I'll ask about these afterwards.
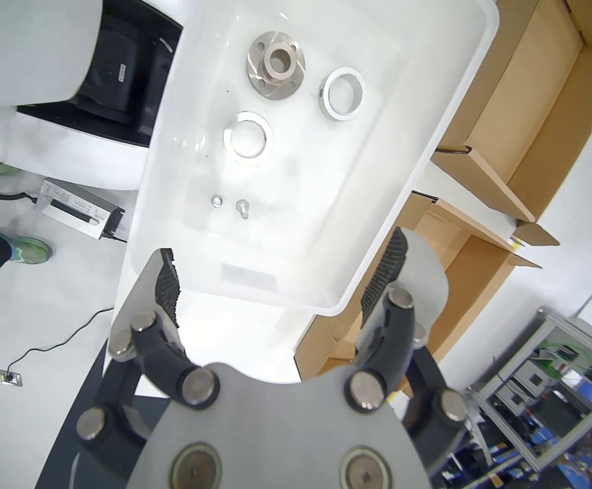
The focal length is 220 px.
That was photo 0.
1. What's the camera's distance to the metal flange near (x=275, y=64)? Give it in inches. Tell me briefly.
I'd estimate 7.7 in.
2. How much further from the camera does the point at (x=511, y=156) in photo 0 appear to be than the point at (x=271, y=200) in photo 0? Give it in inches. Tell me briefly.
About 1.9 in.
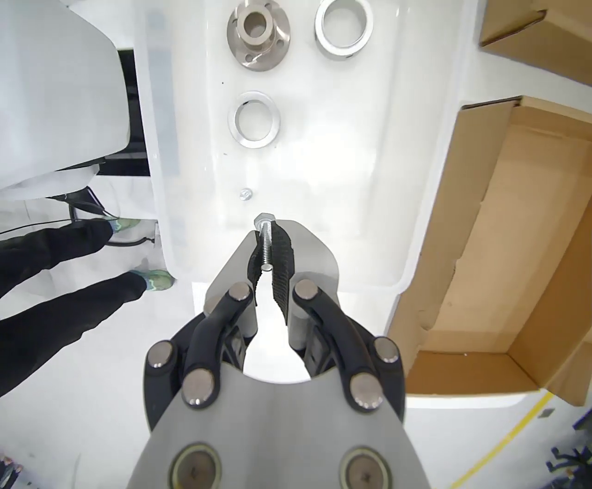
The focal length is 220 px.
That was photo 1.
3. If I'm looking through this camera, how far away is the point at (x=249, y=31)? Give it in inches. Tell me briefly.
7.1 in, roughly.
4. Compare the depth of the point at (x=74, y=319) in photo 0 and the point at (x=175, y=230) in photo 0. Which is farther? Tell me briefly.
The point at (x=74, y=319) in photo 0, by depth.
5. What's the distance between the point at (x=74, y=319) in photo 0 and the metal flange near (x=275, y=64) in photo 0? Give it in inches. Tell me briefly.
Around 58.1 in, point to point.
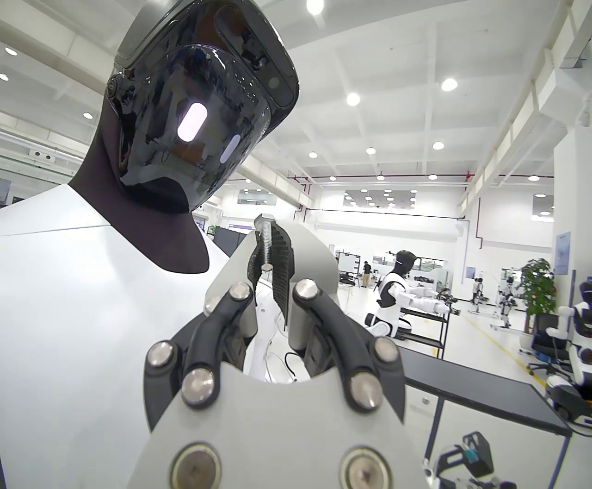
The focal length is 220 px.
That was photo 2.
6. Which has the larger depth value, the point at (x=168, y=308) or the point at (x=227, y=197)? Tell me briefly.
The farther one is the point at (x=227, y=197).
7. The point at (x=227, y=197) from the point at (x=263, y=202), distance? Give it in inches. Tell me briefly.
43.8 in or so.
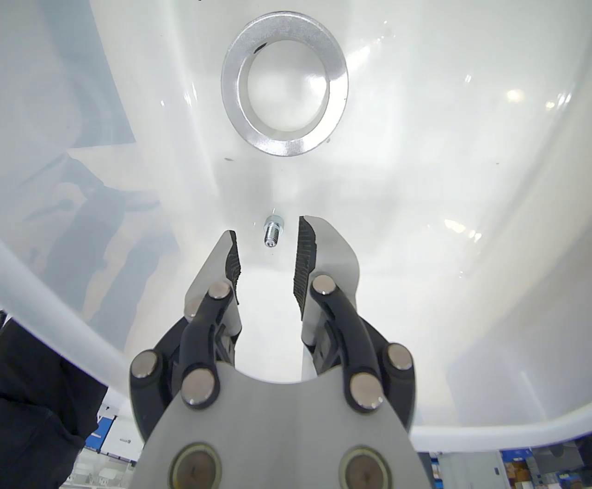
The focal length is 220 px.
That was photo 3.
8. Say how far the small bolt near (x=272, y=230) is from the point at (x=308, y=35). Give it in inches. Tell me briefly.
~3.7 in
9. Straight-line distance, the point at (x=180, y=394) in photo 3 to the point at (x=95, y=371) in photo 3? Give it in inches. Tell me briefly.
Around 1.4 in.
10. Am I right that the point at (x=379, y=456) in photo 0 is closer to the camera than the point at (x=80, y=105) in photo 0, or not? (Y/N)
Y
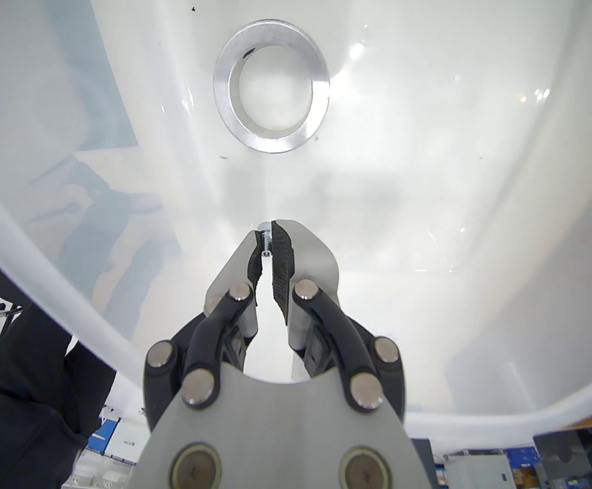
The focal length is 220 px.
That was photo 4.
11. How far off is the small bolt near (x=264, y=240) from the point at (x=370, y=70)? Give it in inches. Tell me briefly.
3.8 in
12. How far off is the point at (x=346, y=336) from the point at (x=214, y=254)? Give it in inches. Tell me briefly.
That's roughly 5.3 in.
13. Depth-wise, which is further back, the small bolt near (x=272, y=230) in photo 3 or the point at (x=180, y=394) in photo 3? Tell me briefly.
That would be the small bolt near (x=272, y=230) in photo 3.
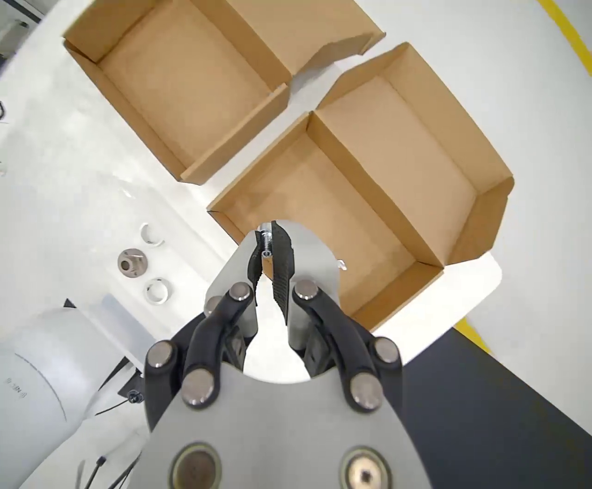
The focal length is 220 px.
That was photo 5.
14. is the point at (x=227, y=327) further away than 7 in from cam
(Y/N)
N
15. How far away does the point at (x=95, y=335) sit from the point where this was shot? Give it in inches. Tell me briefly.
17.6 in, roughly.
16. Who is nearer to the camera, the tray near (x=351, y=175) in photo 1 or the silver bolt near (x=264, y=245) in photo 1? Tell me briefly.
Should be the silver bolt.
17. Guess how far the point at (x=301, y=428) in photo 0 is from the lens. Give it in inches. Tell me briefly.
About 2.0 in.
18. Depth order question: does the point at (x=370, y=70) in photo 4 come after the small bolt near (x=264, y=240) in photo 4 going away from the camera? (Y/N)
N
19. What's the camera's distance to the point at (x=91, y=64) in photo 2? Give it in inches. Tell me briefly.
About 144.5 in.
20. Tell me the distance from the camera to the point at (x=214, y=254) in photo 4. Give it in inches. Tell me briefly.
7.1 in.
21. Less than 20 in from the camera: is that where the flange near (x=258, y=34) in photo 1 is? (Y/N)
Y
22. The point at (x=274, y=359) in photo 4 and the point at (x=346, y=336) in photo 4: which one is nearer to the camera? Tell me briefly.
The point at (x=346, y=336) in photo 4 is nearer.
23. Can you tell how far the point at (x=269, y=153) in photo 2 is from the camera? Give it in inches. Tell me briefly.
Maybe 254.8 in.
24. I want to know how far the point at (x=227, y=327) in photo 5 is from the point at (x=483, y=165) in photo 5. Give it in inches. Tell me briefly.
About 21.1 in.
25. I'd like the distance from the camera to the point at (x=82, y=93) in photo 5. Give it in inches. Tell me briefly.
The depth is 15.3 in.
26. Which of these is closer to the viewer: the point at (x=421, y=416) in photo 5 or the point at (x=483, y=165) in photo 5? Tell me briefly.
Should be the point at (x=483, y=165) in photo 5.
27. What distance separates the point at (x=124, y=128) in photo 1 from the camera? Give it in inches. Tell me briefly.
It's 11.3 in away.
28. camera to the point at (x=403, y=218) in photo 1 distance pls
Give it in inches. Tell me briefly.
9.8 in or so.
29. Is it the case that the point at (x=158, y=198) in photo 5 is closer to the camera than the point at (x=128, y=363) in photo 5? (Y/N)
Y
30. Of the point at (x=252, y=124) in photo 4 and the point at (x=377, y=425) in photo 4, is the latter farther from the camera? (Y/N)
N
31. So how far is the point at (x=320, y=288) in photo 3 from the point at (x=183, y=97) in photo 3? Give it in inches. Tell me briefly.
It comes to 4.2 in.
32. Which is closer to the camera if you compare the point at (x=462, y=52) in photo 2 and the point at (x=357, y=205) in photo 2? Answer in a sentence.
The point at (x=462, y=52) in photo 2 is closer to the camera.
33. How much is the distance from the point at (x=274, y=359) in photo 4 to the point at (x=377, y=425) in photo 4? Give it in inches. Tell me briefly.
Best guess: 10.8 in.
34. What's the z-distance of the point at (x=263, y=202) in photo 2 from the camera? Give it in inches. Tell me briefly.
284.0 in, roughly.
